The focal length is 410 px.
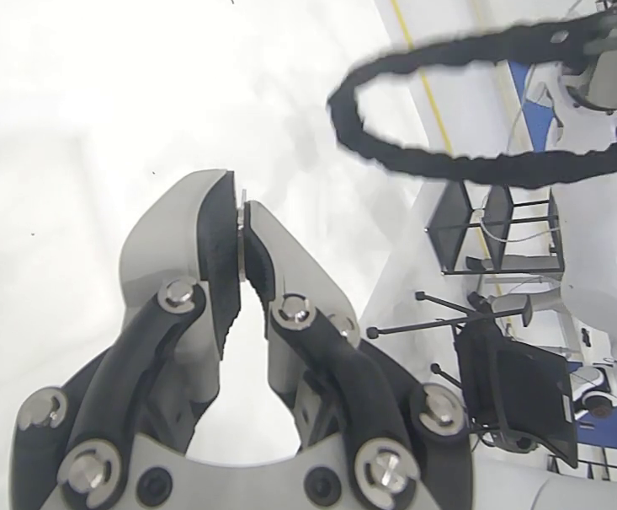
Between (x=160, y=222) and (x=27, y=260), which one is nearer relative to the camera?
(x=160, y=222)

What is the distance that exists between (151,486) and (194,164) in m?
0.28

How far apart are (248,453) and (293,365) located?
0.30 metres

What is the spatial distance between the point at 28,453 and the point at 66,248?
0.18m

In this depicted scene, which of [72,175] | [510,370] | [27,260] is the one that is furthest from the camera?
[510,370]

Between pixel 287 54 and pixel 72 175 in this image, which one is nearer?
pixel 72 175

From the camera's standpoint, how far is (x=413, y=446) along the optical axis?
3.02 inches

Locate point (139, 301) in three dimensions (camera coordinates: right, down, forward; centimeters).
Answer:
(-4.1, 1.2, 9.4)

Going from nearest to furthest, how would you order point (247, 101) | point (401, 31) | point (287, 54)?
point (247, 101) → point (287, 54) → point (401, 31)

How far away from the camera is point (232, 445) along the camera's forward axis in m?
0.33

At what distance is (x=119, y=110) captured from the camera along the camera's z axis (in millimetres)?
258

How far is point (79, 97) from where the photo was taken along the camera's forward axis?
23.5cm

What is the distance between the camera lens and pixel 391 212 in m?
0.60

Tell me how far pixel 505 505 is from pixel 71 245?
521mm

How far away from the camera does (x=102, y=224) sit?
0.769 feet

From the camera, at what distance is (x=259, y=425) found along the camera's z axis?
359 millimetres

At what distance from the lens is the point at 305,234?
0.43 metres

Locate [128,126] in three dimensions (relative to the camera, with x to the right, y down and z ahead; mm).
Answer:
(-128, -91, 265)

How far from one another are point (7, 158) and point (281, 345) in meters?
0.20

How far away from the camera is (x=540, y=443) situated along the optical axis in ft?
5.89

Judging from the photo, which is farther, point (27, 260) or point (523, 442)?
point (523, 442)

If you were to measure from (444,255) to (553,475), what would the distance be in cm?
238.2

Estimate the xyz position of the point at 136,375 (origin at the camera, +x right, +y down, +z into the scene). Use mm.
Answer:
(-32, 23, 74)
